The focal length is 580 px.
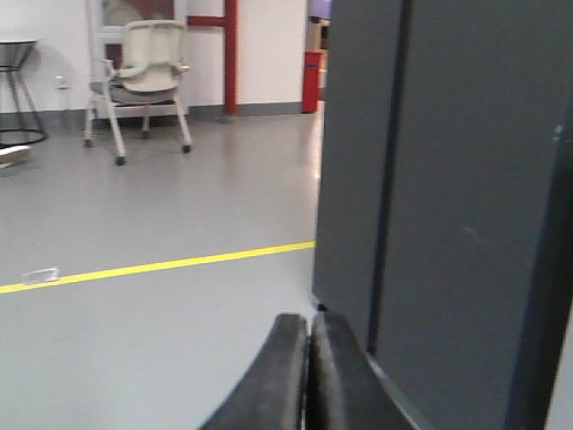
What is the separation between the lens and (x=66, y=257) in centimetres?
237.1

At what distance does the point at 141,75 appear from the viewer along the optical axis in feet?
11.796

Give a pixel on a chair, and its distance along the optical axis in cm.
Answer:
[145,69], 358.6 cm

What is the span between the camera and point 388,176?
151.3cm

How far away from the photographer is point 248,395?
8.6 centimetres

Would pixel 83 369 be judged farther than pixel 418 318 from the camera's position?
Yes

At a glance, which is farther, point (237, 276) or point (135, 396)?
point (237, 276)

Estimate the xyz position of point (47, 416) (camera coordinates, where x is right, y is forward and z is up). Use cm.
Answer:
(-60.9, 150.8, -51.3)

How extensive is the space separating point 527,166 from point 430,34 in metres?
0.397

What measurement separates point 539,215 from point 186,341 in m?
1.168

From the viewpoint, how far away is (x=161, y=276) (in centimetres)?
223.6

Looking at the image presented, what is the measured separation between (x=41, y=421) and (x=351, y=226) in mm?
970

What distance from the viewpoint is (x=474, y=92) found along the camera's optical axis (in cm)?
117.8

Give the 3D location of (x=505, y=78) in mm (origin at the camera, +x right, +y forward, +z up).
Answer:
(413, 1097, 259)

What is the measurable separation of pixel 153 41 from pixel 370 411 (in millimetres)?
3752

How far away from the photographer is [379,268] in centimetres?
161.3

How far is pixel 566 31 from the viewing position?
3.159 ft
